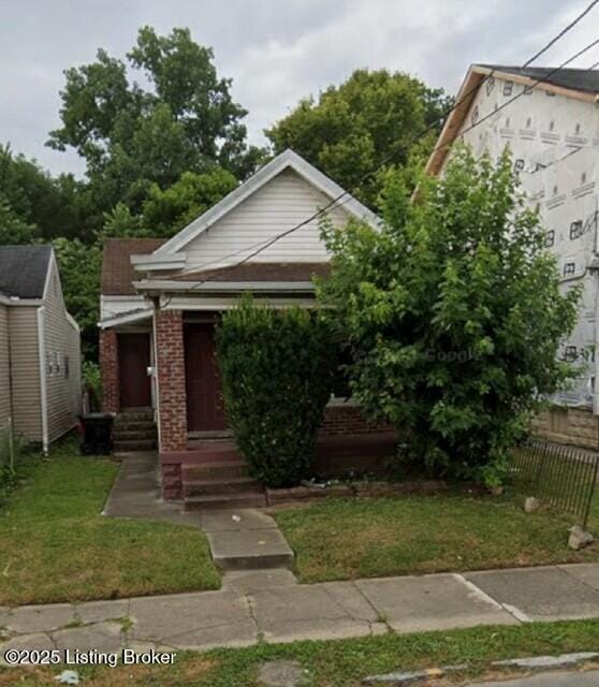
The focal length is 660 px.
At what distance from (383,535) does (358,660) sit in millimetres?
2540

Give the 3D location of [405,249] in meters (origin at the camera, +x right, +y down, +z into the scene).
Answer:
(1.34, -1.19, 8.34)

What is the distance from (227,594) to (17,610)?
5.41 ft

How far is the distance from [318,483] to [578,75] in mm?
10436

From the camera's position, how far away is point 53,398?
588 inches

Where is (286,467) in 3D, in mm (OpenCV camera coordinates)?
(-173, 1597, 8445)

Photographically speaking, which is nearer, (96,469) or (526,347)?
(526,347)

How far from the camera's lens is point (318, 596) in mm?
5398

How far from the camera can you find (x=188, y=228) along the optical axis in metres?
11.7

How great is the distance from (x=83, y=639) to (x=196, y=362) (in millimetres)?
7203

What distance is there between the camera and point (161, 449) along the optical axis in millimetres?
9562

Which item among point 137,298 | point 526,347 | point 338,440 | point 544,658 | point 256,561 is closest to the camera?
point 544,658

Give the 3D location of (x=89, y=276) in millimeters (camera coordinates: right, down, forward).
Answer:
(-8376, -2678, 26172)

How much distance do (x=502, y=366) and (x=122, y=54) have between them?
37.7 metres

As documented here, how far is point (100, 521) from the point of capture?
7547 millimetres

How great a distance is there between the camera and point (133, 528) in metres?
7.20

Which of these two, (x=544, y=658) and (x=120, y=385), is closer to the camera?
(x=544, y=658)

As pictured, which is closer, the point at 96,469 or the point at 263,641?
the point at 263,641

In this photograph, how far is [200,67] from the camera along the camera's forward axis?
3866cm

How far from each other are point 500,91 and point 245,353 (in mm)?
9816

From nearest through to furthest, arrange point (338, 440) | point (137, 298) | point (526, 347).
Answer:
point (526, 347) → point (338, 440) → point (137, 298)

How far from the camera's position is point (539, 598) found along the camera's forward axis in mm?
5273

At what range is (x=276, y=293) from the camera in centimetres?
1007
